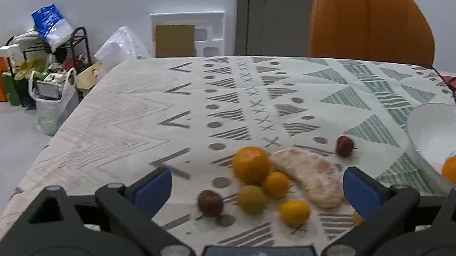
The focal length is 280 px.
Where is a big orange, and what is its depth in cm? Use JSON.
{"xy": [251, 165], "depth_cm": 26.8}
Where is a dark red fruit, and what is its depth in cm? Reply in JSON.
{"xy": [209, 203], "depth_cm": 23.5}
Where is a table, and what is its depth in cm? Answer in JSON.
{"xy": [140, 93], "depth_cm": 42.1}
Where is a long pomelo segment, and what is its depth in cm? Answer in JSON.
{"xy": [309, 178], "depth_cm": 27.8}
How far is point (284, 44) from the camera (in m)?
1.83
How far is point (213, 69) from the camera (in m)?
0.51
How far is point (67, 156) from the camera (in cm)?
27.9
